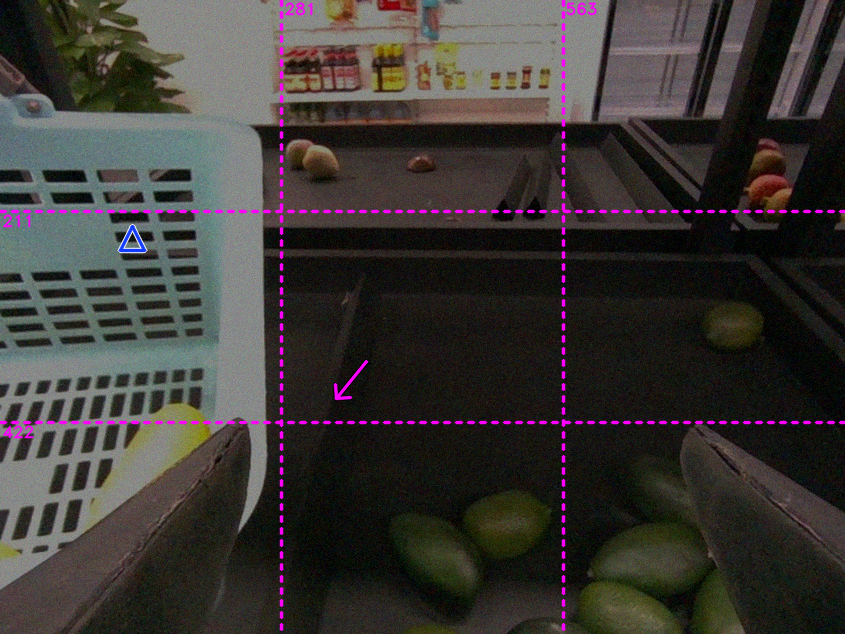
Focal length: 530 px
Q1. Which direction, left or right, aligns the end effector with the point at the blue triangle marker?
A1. Left.

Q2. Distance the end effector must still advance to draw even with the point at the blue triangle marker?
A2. 264mm.

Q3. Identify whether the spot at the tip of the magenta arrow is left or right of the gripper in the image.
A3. Left.

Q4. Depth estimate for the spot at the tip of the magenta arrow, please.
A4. 527mm.

